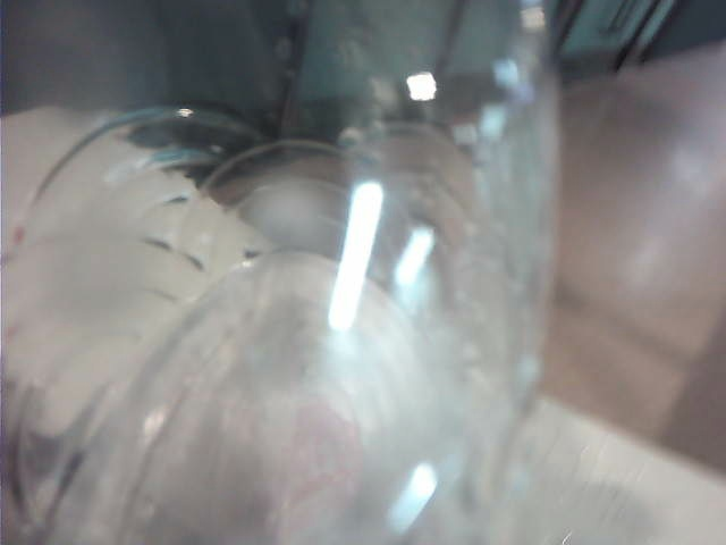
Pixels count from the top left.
Q1. Let me check the distance from the spot at pixel (572,500) to the spot at pixel (565,487). In cm, please.
A1. 0.8 cm

Q2. does the spot at pixel (565,487) exceed 20 cm in distance from the camera
(A) Yes (B) No
A2. A

Q3. Work out how far the spot at pixel (537,496) is from the camera's viewpoint.
(A) 20.6 cm (B) 32.6 cm
A3. B

